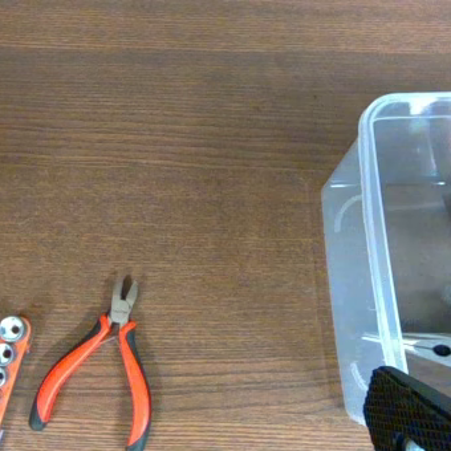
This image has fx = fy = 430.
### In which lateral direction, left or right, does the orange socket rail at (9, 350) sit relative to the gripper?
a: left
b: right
a

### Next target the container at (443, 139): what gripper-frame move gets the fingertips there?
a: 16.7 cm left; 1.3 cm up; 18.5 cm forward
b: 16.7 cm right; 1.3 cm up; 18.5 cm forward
b

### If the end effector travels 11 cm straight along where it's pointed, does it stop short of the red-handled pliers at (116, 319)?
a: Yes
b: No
a

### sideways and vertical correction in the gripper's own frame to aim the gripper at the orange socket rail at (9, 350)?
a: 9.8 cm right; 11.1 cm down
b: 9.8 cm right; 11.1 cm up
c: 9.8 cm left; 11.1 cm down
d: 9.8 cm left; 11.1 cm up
c

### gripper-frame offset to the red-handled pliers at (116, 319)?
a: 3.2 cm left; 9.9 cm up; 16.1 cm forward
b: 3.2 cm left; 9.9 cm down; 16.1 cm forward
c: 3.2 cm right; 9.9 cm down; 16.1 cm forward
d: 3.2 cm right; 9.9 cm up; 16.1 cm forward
b

